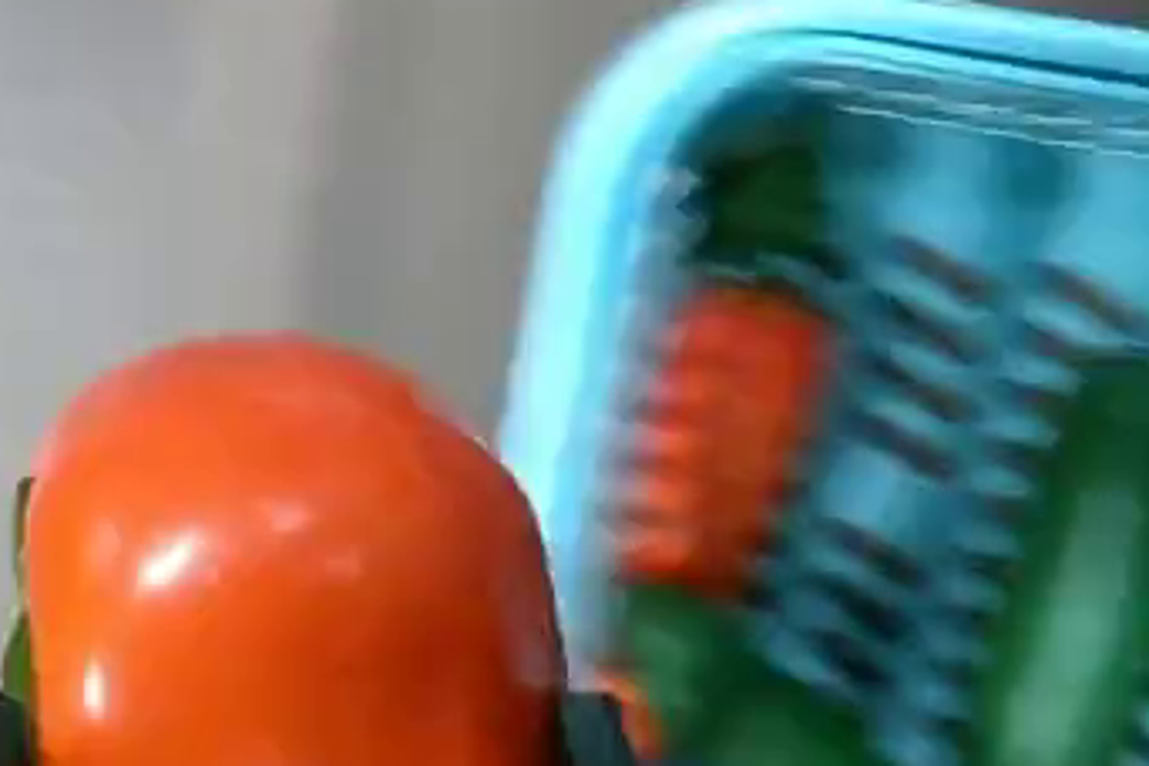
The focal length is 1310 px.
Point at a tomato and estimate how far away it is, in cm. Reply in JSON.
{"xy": [293, 626], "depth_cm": 13.1}
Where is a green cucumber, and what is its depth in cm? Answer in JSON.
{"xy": [1107, 535], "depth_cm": 35.1}
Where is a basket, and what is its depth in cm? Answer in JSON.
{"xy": [1056, 189], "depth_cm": 37.6}
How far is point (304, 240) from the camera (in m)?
0.438
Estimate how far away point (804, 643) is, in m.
0.415
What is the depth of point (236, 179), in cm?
44.1
